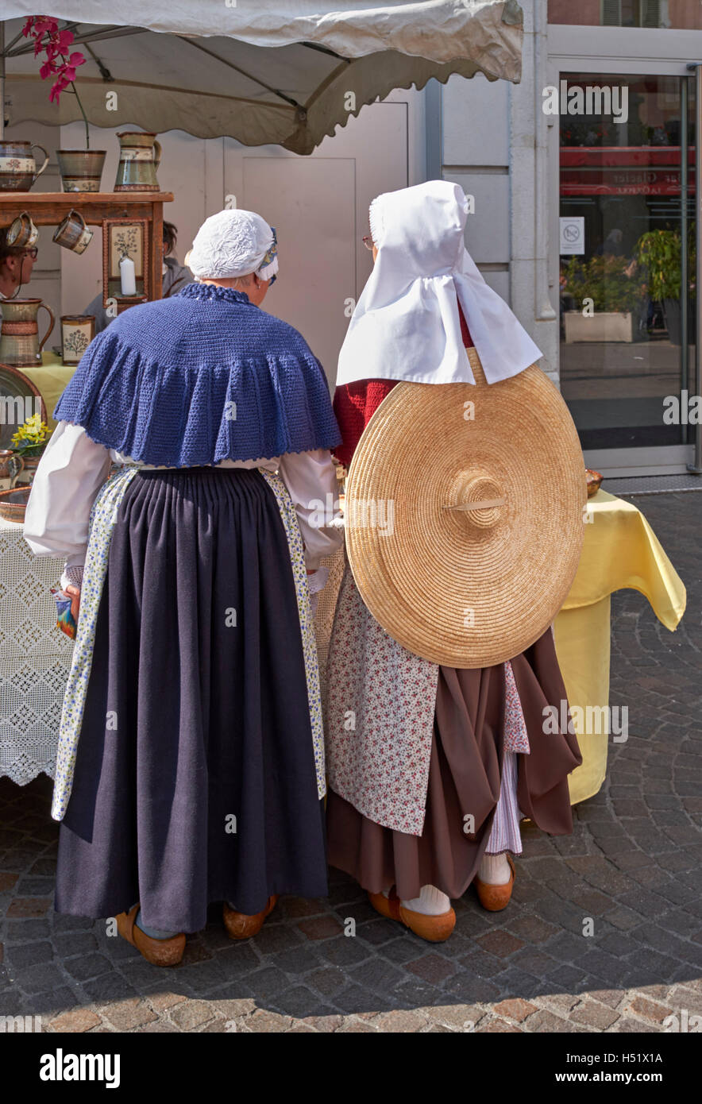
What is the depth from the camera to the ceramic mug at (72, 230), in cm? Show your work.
Opposite edges: (80, 215), (61, 247)
Actual size parallel to the image plane ≈ 13.6 cm
Apparent size = √((80 − 61)² + (247 − 215)²) = 37 px
Focal length ≈ 1180 px
Distance = focal length × actual size / apparent size = 1180 × 13.6 / 37 = 433.7 cm
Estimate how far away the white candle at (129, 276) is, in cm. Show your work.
Opposite edges: (126, 255), (129, 296)
Actual size parallel to the image plane ≈ 15.4 cm
Apparent size = √((129 − 126)² + (296 − 255)²) = 41 px
Distance = focal length × actual size / apparent size = 1180 × 15.4 / 41 = 443.2 cm
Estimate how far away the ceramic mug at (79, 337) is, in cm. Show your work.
Opposite edges: (75, 315), (75, 365)
Actual size parallel to the image plane ≈ 19.3 cm
Apparent size = 365 − 315 = 50 px
Distance = focal length × actual size / apparent size = 1180 × 19.3 / 50 = 455.5 cm
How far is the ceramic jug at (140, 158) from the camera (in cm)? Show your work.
Opposite edges: (136, 131), (136, 192)
Actual size parallel to the image plane ≈ 22.6 cm
Apparent size = 192 − 131 = 61 px
Distance = focal length × actual size / apparent size = 1180 × 22.6 / 61 = 437.2 cm
